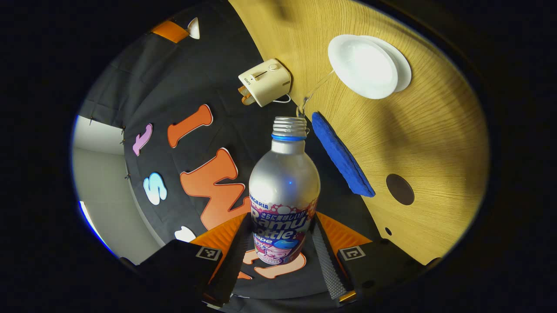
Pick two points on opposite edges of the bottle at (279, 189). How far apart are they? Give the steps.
Actual size ≈ 5.2 cm
Opposite edges: (249, 193), (319, 186)
Apparent size = √((319 − 249)² + (193 − 186)²) = 70 px
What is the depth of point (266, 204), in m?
0.091
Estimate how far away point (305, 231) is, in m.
0.109
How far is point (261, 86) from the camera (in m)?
0.408
